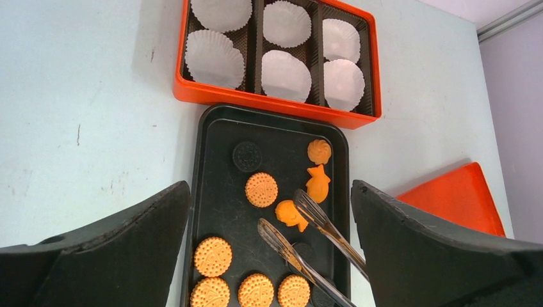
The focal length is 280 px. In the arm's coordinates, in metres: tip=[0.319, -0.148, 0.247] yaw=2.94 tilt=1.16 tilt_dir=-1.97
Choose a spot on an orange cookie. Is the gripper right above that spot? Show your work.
Orange cookie: at (214, 249)
Going straight down, the gripper lands at: (198, 207)
Gap right in the image ~ 0.021 m
Gap up in the image ~ -0.053 m
Image right, in the arm's axes = (cos(yaw), sin(yaw)) = (cos(2.94), sin(2.94)) = (-0.980, 0.200)
Image up, in the arm's axes = (-sin(yaw), cos(yaw)) = (-0.200, -0.980)
Move = gap right * image right + gap up * image up = 0.021 * (-0.980, 0.200) + (-0.053) * (-0.200, -0.980) = (-0.010, 0.056) m
Target = tip + move = (0.319, -0.148) + (-0.010, 0.056) = (0.309, -0.092) m
Distance to move = sqrt((-0.010)**2 + 0.056**2) = 0.057 m
Lined up (within 0.02 m)? 0.057 >= 0.02, so no
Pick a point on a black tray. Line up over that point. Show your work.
Black tray: at (223, 217)
Going straight down, the gripper lands at: (198, 207)
Gap right in the image ~ 0.034 m
Gap up in the image ~ -0.012 m
Image right, in the arm's axes = (cos(yaw), sin(yaw)) = (cos(2.94), sin(2.94)) = (-0.980, 0.200)
Image up, in the arm's axes = (-sin(yaw), cos(yaw)) = (-0.200, -0.980)
Move = gap right * image right + gap up * image up = 0.034 * (-0.980, 0.200) + (-0.012) * (-0.200, -0.980) = (-0.031, 0.019) m
Target = tip + move = (0.319, -0.148) + (-0.031, 0.019) = (0.288, -0.129) m
Distance to move = sqrt((-0.031)**2 + 0.019**2) = 0.036 m
Lined up before the move (within 0.02 m)? 0.036 >= 0.02, so no
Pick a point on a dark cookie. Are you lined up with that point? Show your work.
Dark cookie: at (246, 155)
Going straight down, the gripper lands at: (198, 207)
Gap right in the image ~ 0.061 m
Gap up in the image ~ 0.074 m
Image right, in the arm's axes = (cos(yaw), sin(yaw)) = (cos(2.94), sin(2.94)) = (-0.980, 0.200)
Image up, in the arm's axes = (-sin(yaw), cos(yaw)) = (-0.200, -0.980)
Move = gap right * image right + gap up * image up = 0.061 * (-0.980, 0.200) + 0.074 * (-0.200, -0.980) = (-0.075, -0.060) m
Target = tip + move = (0.319, -0.148) + (-0.075, -0.060) = (0.244, -0.208) m
Distance to move = sqrt((-0.075)**2 + (-0.060)**2) = 0.096 m
Lined up (within 0.02 m)? 0.096 >= 0.02, so no
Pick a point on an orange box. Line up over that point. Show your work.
Orange box: at (193, 92)
Going straight down, the gripper lands at: (198, 207)
Gap right in the image ~ -0.021 m
Gap up in the image ~ 0.142 m
Image right, in the arm's axes = (cos(yaw), sin(yaw)) = (cos(2.94), sin(2.94)) = (-0.980, 0.200)
Image up, in the arm's axes = (-sin(yaw), cos(yaw)) = (-0.200, -0.980)
Move = gap right * image right + gap up * image up = -0.021 * (-0.980, 0.200) + 0.142 * (-0.200, -0.980) = (-0.008, -0.143) m
Target = tip + move = (0.319, -0.148) + (-0.008, -0.143) = (0.311, -0.291) m
Distance to move = sqrt((-0.008)**2 + (-0.143)**2) = 0.143 m
Lined up before the move (within 0.02 m)? 0.143 >= 0.02, so no
